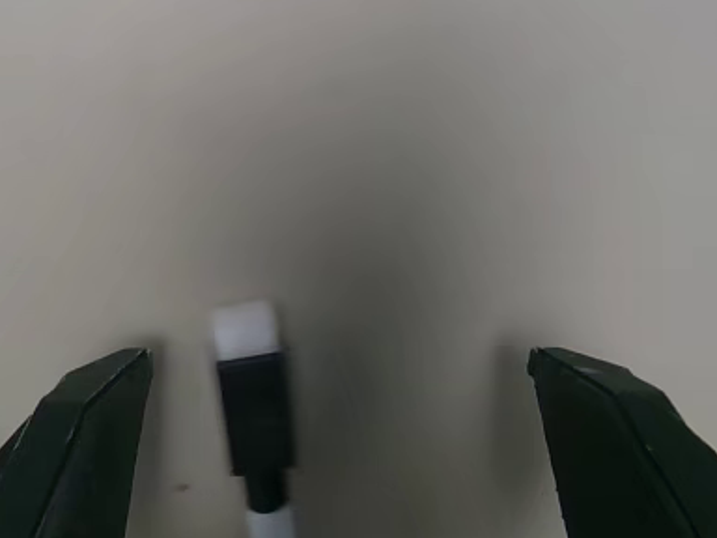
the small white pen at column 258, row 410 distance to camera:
135mm
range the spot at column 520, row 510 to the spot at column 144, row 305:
95mm
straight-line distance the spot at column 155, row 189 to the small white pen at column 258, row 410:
44mm
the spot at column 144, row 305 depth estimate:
130mm
